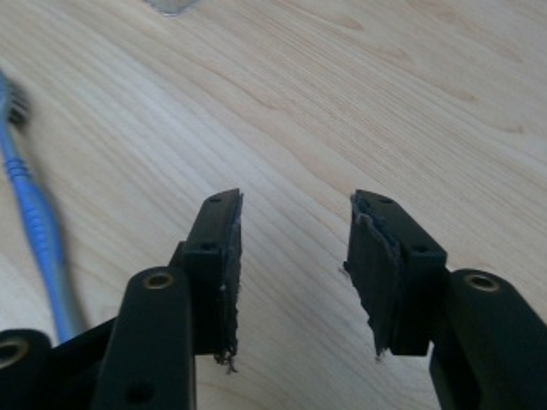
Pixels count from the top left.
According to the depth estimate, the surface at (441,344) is 0.07 m from the camera.
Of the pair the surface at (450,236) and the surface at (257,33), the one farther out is the surface at (257,33).
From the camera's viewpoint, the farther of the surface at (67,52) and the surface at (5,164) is the surface at (67,52).
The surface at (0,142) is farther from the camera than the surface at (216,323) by 0.08 m.
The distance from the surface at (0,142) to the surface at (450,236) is 0.21 m.
